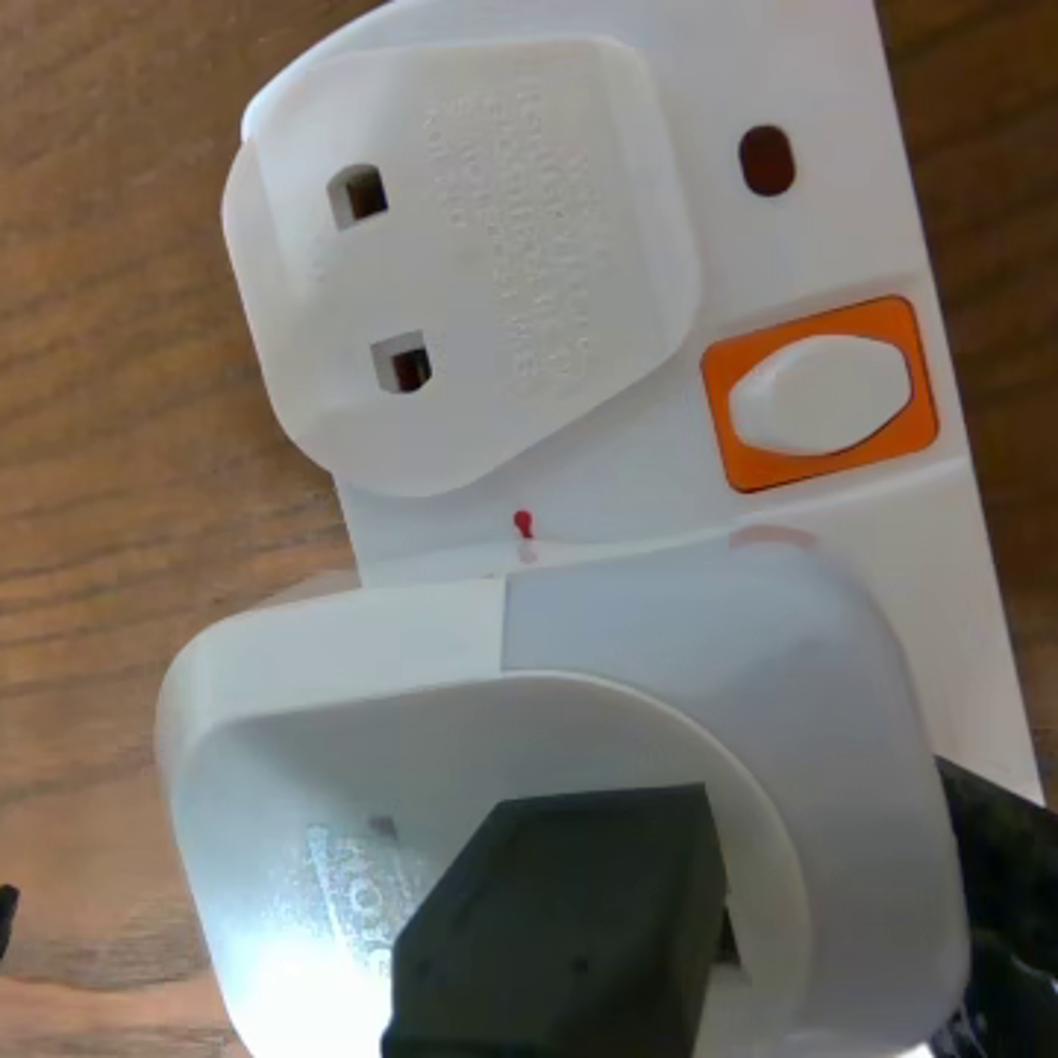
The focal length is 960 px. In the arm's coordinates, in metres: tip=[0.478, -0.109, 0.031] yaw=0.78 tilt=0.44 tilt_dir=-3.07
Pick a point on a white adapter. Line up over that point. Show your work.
White adapter: pixel (571, 224)
Going straight down, the gripper lands at: (388, 874)
Error right in the image ≈ 0.014 m
Error up in the image ≈ 0.064 m
Image right, in the arm's axes = (cos(yaw), sin(yaw)) = (cos(0.78), sin(0.78)) = (0.711, 0.703)
Image up, in the arm's axes = (-sin(yaw), cos(yaw)) = (-0.703, 0.711)
Move = error right · image right + error up · image up = 0.014 · (0.711, 0.703) + 0.064 · (-0.703, 0.711) = (-0.035, 0.055) m
Target = tip + move = (0.478, -0.109) + (-0.035, 0.055) = (0.443, -0.054) m
Distance to move = √((-0.035)² + 0.055²) = 0.065 m
Lined up to begin with (within 0.02 m)? 0.065 ≥ 0.02, so no
